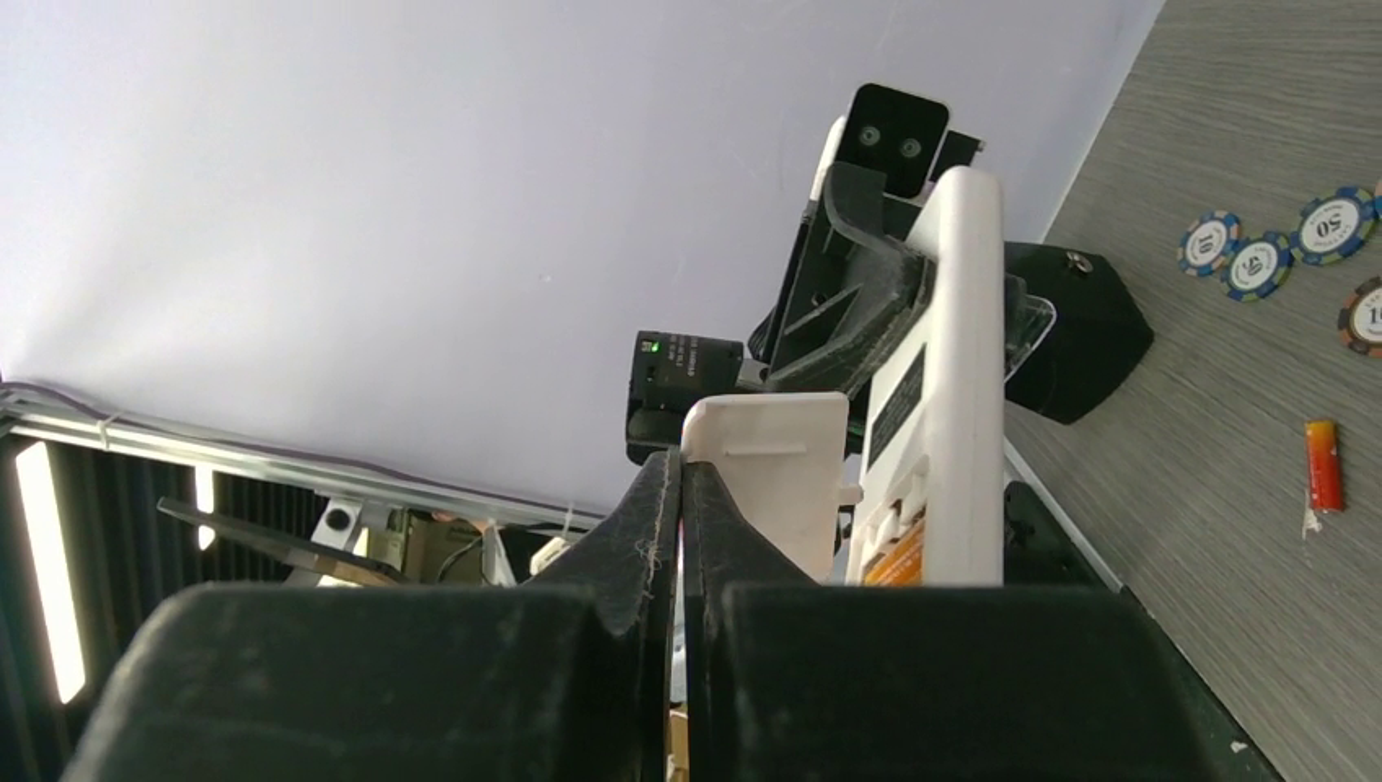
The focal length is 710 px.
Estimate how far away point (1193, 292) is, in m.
0.429
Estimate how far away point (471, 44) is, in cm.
58.1
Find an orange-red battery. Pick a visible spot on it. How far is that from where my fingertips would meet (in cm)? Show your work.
Where the fingertips would meet: pixel (680, 473), depth ≈ 14.9 cm
Orange-red battery: pixel (1322, 435), depth ≈ 32.8 cm
Forward = object depth - fingertip depth = 32.8 - 14.9 = 17.9 cm
Right of the fingertips ≈ 29.8 cm
Down from the fingertips ≈ 0.3 cm
Straight-line distance = √(forward² + right² + down²) = √(17.9² + 29.8² + 0.3²) = 34.8 cm
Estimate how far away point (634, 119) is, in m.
0.613
